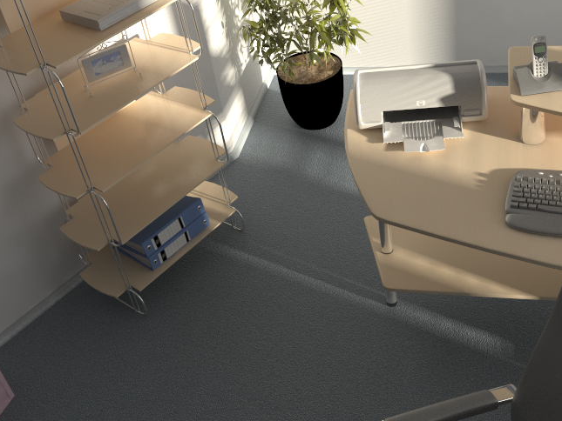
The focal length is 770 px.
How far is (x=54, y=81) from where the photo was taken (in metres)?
2.90

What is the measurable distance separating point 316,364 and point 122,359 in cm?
74

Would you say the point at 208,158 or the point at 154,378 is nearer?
the point at 154,378

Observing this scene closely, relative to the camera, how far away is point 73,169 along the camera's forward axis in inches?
112

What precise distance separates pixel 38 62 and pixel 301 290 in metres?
1.32

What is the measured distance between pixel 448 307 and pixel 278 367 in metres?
0.67

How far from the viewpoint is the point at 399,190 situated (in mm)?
2320

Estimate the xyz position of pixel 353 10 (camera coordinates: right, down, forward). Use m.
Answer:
(0.38, -1.06, 4.05)

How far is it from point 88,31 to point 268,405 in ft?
4.59

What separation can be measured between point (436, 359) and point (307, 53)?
1.84m

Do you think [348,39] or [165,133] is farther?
[348,39]

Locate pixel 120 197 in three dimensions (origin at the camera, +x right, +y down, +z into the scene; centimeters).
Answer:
(-63, -5, 308)

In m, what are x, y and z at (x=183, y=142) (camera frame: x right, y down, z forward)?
(-0.42, -0.29, 3.32)

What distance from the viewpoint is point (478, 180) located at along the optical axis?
7.53ft

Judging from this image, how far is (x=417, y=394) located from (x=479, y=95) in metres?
1.03

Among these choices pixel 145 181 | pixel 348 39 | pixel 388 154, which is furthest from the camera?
pixel 348 39

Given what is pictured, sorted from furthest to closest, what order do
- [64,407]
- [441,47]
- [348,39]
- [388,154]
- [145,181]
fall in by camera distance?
[441,47], [348,39], [145,181], [64,407], [388,154]

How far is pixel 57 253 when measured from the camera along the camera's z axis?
3202mm

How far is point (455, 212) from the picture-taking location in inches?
86.8

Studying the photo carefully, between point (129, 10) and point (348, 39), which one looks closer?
point (129, 10)

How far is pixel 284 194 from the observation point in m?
3.56

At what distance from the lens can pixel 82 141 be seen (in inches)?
117

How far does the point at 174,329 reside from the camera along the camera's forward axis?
3.03 meters
